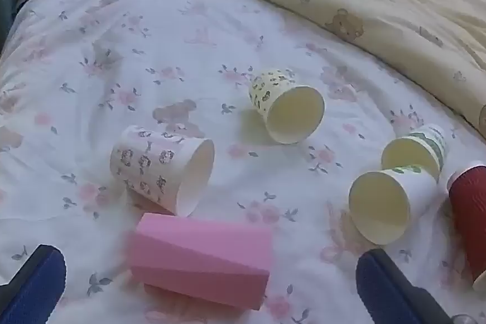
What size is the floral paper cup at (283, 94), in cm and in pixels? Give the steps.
Physical size ~ 8.3 cm
Edge pixels: (270, 70), (307, 136)
Size in pixels = sqrt((307 - 270)**2 + (136 - 70)**2) = 76 px
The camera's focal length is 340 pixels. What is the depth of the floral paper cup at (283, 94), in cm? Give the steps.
Depth = focal length * physical size / size in pixels = 340 * 8.3 / 76 = 37.1 cm
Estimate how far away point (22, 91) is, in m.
0.35
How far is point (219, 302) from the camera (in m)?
0.23
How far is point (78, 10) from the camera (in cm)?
48.5
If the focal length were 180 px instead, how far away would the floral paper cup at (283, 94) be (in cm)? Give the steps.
Depth = focal length * physical size / size in pixels = 180 * 8.3 / 76 = 19.7 cm
